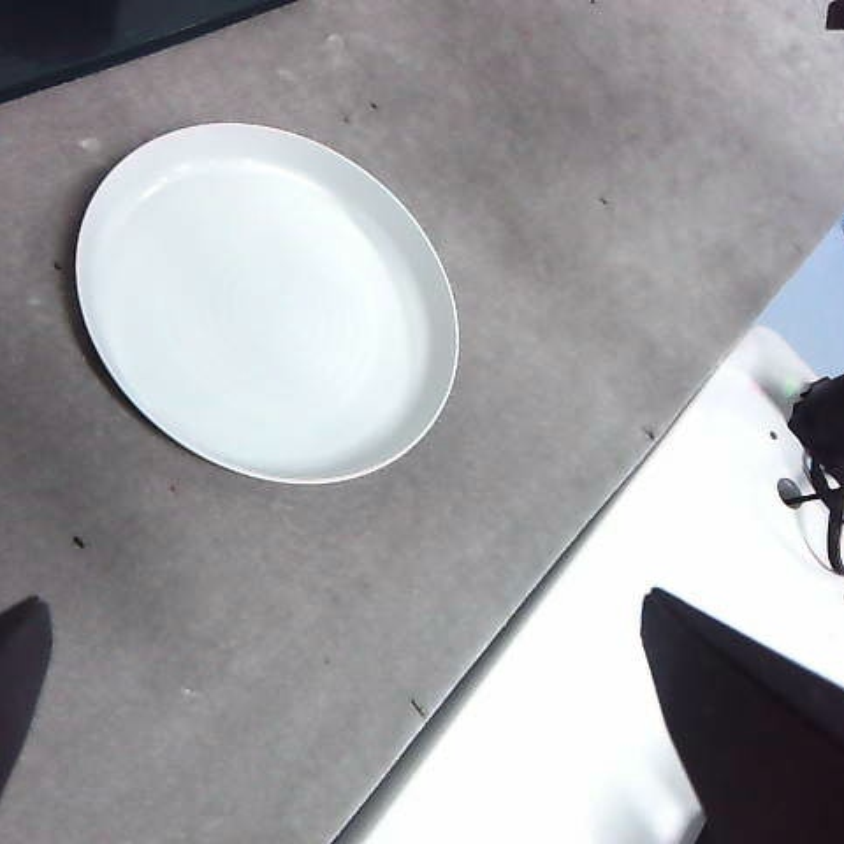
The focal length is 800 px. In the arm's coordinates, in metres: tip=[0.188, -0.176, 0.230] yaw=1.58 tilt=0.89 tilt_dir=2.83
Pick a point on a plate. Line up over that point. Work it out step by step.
Plate: pixel (268, 298)
Going straight down, the gripper lands at: (151, 746)
Error right in the picture ≈ 0.031 m
Error up in the picture ≈ 0.201 m
Picture right, in the arm's axes = (cos(yaw), sin(yaw)) = (cos(1.58), sin(1.58)) = (-0.009, 1.000)
Picture up, in the arm's axes = (-sin(yaw), cos(yaw)) = (-1.000, -0.009)
Move = error right · picture right + error up · picture up = 0.031 · (-0.009, 1.000) + 0.201 · (-1.000, -0.009) = (-0.201, 0.029) m
Target = tip + move = (0.188, -0.176) + (-0.201, 0.029) = (-0.013, -0.147) m
Length of the move = √((-0.201)² + 0.029²) = 0.203 m
Lined up to begin with (within 0.02 m)? 0.203 ≥ 0.02, so no
